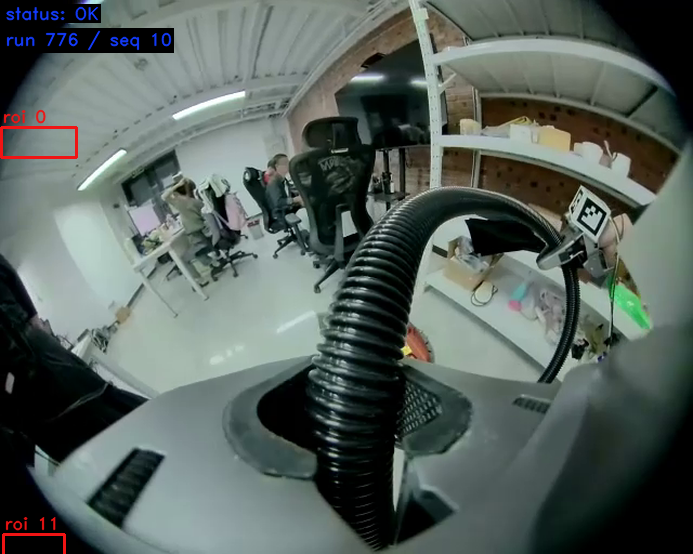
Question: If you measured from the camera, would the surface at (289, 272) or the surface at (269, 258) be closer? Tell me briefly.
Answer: Looks like the surface at (289, 272).

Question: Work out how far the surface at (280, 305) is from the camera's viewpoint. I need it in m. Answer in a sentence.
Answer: That's 1.34 m.

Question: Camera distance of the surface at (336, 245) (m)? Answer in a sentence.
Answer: That's 1.06 m.

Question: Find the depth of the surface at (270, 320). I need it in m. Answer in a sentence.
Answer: That's 1.22 m.

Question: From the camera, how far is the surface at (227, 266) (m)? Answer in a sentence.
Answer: It's roughly 2.10 m from the lens.

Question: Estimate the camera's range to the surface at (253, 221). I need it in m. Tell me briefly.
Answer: About 2.72 m from the camera.

